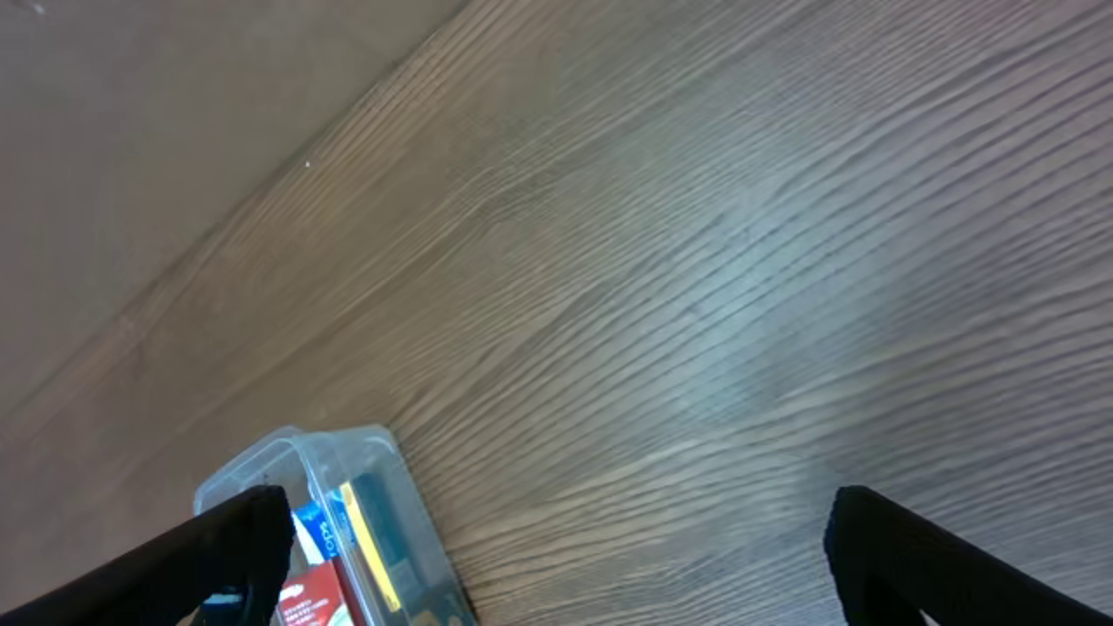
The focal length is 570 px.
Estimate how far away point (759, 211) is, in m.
0.352
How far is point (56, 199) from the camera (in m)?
0.470
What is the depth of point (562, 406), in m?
0.408
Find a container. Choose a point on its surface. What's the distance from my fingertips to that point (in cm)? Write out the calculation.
Where the fingertips would meet: at (550, 518), depth ~ 9.5 cm
Container: at (338, 466), depth ~ 42.4 cm
Ahead = object depth - fingertip depth = 42.4 - 9.5 = 32.9 cm
Right of the fingertips ~ -16.1 cm
Down from the fingertips ~ 8.3 cm
Total distance = sqrt(ahead**2 + right**2 + down**2) = sqrt(32.9**2 + (-16.1)**2 + 8.3**2) = 37.6 cm
